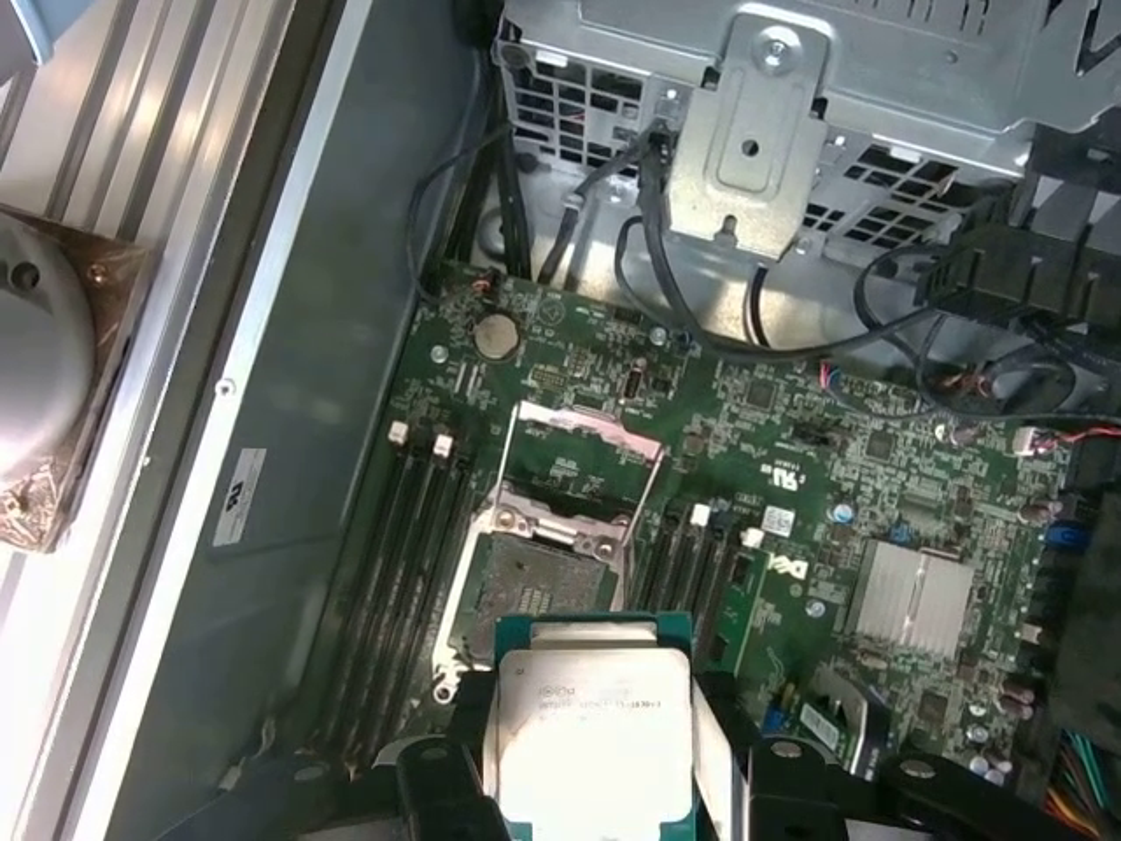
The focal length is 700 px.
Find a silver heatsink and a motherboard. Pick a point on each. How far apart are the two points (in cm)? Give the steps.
Silver heatsink: pixel (913, 594), depth ≈ 29.8 cm
Motherboard: pixel (850, 556), depth ≈ 31.0 cm
Gap in the image plane ≈ 2.7 cm
Depth gap = 31.0 - 29.8 = 1.2 cm
Total distance = √(gap in the image plane² + depth gap²) = √(2.7² + 1.2²) = 3.0 cm
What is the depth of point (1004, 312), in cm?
25.3
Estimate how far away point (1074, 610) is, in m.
0.285
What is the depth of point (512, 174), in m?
0.330
